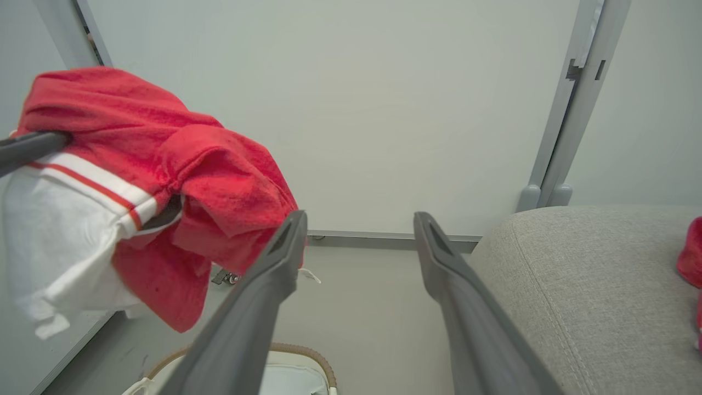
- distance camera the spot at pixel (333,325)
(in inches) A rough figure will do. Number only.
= 24
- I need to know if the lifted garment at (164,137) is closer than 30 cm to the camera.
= Yes.
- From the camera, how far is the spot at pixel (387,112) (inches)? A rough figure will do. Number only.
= 22
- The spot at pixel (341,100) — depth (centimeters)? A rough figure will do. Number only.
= 57
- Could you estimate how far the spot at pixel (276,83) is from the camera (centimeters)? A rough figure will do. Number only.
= 57
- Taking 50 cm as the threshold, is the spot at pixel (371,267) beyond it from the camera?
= Yes.
